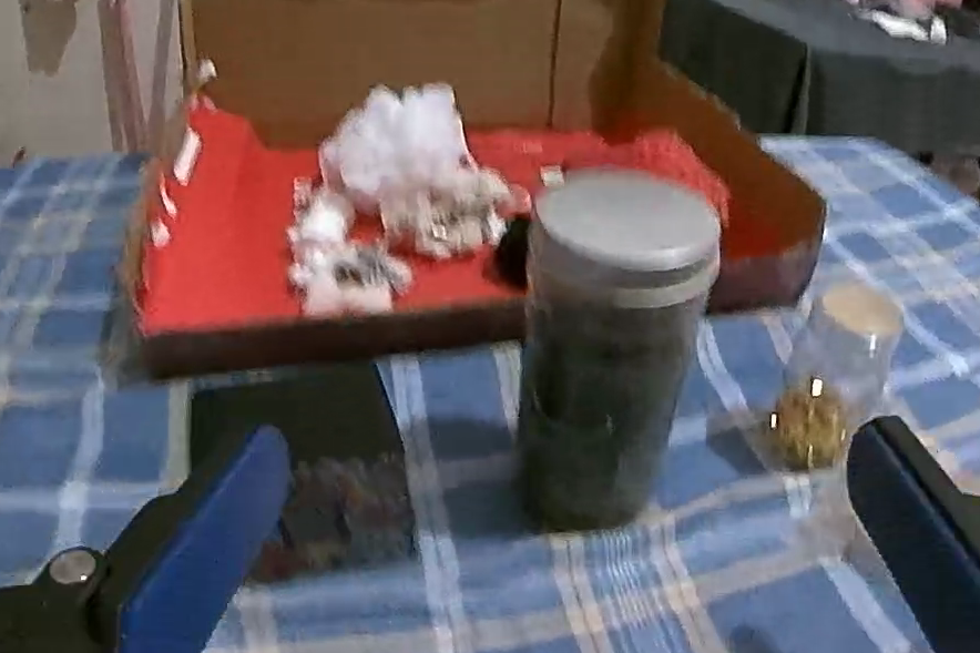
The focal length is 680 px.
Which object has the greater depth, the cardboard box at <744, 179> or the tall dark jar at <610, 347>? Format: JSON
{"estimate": "cardboard box"}
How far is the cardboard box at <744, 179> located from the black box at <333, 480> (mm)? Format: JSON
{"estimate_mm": 319}
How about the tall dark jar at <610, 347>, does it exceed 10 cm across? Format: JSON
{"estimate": false}
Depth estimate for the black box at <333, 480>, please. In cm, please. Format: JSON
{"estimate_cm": 18.9}
